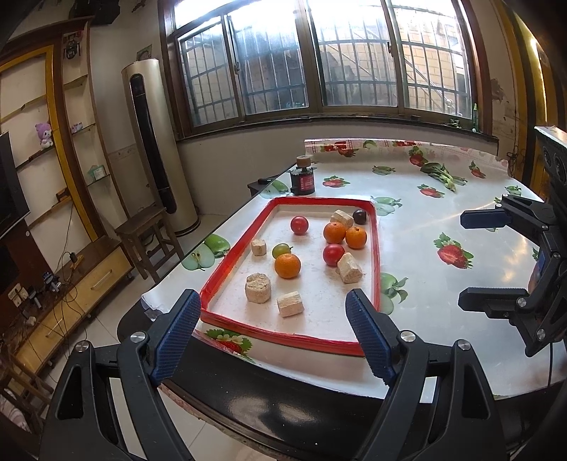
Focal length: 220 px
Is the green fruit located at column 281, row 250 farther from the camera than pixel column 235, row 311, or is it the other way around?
The green fruit located at column 281, row 250.
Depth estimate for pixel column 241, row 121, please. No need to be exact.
About 1711 mm.
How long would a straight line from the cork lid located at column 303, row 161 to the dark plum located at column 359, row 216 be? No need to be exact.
About 201 mm.
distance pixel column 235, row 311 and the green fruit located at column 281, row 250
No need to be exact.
About 112 mm.
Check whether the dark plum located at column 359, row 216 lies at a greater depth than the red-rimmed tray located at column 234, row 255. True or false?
True.
